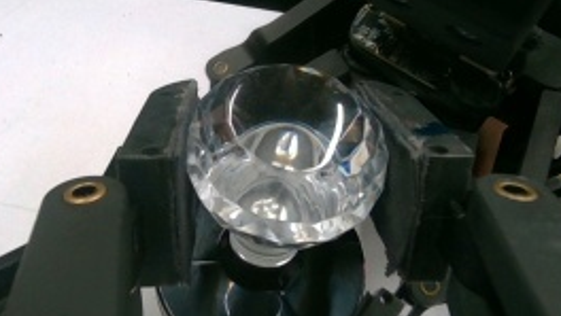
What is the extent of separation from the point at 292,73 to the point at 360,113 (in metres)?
0.02

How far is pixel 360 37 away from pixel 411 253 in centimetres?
8.0

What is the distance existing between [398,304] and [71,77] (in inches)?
11.08

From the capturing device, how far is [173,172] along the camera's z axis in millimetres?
79

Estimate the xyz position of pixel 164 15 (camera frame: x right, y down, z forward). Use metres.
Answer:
(-0.104, -0.127, 0.404)

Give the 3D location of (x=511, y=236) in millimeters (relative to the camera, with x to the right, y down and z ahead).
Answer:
(33, 11, 68)

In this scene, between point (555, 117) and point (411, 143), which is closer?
point (411, 143)

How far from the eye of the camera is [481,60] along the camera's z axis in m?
0.12

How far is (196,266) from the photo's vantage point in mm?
120

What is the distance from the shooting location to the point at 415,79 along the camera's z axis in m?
0.14

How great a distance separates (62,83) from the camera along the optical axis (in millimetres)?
309

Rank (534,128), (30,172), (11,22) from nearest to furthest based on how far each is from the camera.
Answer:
(534,128)
(30,172)
(11,22)

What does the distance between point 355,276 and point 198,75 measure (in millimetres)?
252

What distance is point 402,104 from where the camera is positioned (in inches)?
3.93

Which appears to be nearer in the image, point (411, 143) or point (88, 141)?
point (411, 143)

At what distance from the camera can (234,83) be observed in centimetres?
9.8

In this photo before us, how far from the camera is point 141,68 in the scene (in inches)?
13.29
